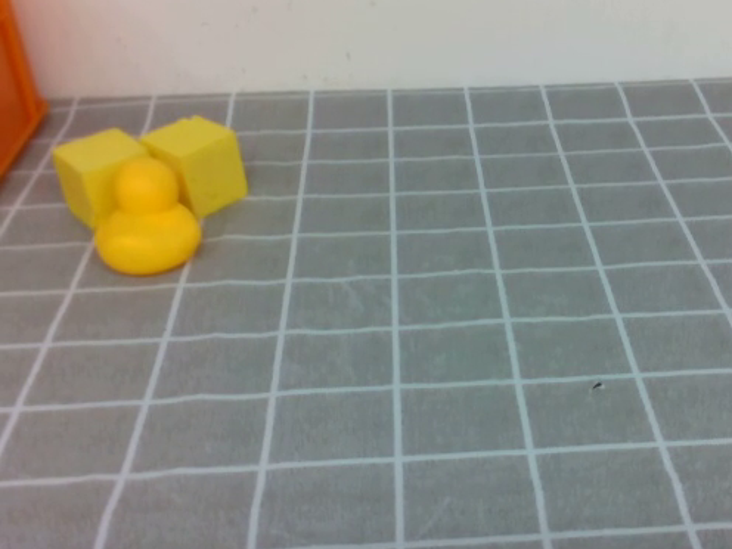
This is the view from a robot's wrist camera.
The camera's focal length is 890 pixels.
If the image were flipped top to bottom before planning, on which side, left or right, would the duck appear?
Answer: left
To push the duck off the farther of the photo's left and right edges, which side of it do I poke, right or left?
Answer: left
